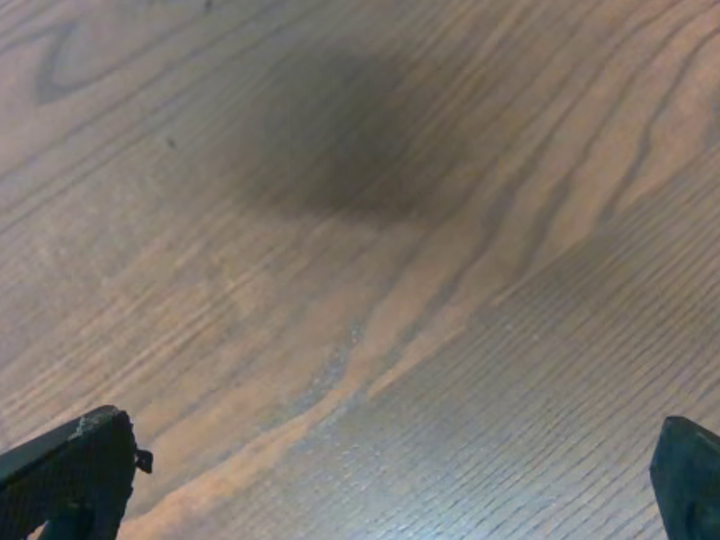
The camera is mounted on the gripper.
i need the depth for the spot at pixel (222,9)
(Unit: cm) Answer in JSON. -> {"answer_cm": 32}
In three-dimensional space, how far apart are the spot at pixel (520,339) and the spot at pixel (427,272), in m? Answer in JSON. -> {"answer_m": 0.06}
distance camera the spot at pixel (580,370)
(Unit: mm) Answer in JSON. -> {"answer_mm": 248}
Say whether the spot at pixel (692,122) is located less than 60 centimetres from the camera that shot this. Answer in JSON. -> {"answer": true}
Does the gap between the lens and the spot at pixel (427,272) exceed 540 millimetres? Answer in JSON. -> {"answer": false}
